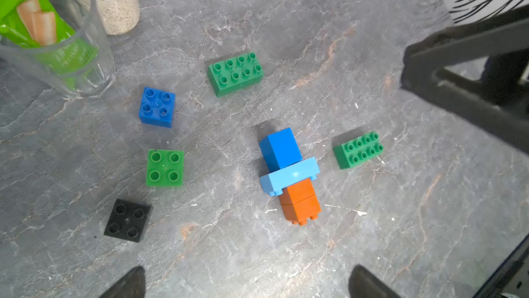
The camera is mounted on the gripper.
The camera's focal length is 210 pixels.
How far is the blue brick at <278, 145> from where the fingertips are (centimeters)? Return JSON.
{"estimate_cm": 16.5}

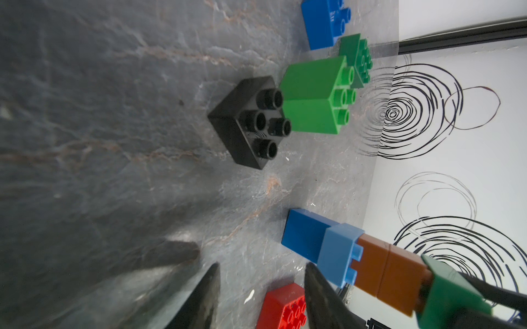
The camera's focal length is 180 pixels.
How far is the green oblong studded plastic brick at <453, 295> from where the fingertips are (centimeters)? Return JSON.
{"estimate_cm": 10.7}

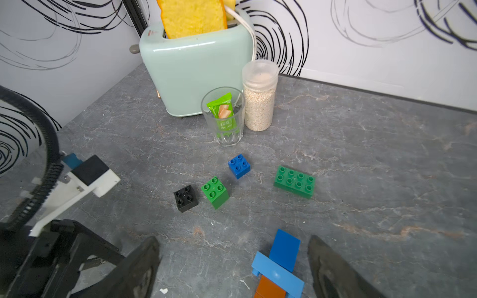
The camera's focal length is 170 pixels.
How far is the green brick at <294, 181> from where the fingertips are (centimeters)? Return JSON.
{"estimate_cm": 21.9}

